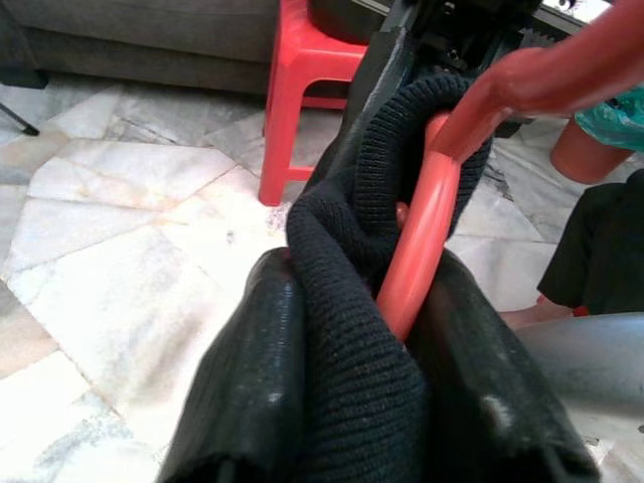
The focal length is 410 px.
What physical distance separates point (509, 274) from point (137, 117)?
3.648ft

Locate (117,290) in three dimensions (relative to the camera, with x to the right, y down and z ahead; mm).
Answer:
(-436, 106, 843)

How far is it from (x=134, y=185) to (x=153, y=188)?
1.83 inches

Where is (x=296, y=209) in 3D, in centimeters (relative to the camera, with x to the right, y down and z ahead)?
(-0.6, -0.6, 8.7)

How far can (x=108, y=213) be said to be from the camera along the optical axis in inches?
37.15

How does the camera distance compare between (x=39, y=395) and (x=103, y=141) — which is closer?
(x=39, y=395)

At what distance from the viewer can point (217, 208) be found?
100.0cm

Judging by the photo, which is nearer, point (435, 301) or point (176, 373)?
point (435, 301)

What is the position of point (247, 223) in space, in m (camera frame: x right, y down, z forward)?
(-0.193, -0.038, 0.991)

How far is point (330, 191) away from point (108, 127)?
3.951ft

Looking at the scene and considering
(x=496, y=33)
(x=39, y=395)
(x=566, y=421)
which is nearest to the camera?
(x=566, y=421)

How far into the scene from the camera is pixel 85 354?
0.762m

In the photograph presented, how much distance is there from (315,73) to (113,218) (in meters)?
0.566

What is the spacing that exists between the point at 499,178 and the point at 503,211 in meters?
0.146

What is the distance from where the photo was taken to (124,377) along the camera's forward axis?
751mm

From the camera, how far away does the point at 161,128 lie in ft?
3.693

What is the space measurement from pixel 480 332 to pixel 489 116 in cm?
3.3

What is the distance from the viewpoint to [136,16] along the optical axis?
3.135 ft

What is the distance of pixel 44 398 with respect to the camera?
0.708 metres

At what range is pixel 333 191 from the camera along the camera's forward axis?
0.094 meters

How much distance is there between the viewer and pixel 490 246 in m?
1.133

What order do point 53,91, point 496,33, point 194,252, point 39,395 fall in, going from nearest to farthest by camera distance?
point 496,33
point 39,395
point 194,252
point 53,91
